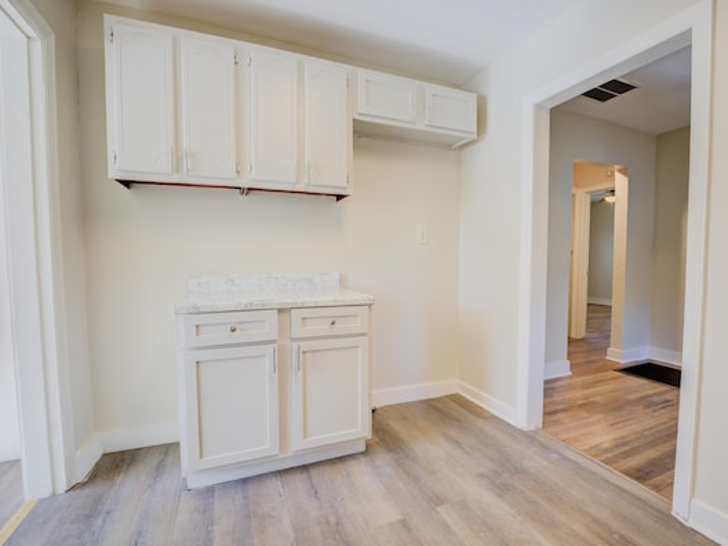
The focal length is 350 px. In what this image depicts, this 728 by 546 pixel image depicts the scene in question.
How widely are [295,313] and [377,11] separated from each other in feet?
5.64

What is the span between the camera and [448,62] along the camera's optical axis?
2.46 metres

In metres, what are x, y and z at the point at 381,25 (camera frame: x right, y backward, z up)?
(0.11, -2.07, 1.46)

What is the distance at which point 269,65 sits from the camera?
1.97 meters

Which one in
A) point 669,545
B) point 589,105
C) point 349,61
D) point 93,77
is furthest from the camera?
point 589,105

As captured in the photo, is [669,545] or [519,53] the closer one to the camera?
[669,545]

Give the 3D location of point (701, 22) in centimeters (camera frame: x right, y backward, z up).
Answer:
(132, -129, 98)

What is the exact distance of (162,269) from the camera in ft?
6.97

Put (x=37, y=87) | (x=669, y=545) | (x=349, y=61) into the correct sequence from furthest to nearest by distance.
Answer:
(x=349, y=61) > (x=37, y=87) > (x=669, y=545)

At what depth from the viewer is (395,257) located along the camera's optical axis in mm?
2624

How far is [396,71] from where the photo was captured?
2563 millimetres

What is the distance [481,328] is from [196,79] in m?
2.37

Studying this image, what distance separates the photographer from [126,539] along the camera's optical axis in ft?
4.68

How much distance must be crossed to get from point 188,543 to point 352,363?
3.24 ft

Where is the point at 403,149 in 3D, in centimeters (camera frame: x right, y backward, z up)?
(31, -260, 92)

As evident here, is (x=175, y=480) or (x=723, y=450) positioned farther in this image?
(x=175, y=480)

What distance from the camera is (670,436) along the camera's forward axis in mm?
2058

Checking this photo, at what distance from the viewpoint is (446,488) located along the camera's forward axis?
1.66 meters

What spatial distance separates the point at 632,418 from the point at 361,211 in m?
2.41

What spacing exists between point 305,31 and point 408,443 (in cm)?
258

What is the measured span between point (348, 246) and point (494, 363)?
1346mm

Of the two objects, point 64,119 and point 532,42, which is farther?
point 532,42

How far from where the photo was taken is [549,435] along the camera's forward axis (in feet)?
7.01
